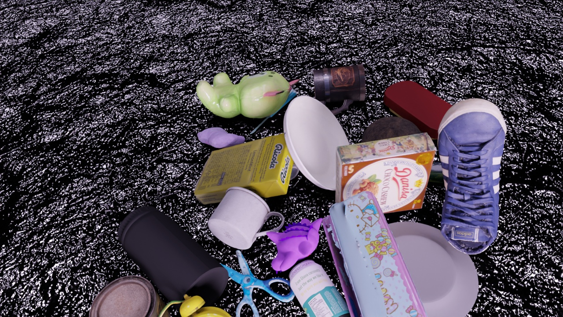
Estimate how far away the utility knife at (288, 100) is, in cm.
90.3
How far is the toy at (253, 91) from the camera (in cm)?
87.6
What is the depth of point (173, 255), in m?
0.583
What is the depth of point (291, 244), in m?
0.583
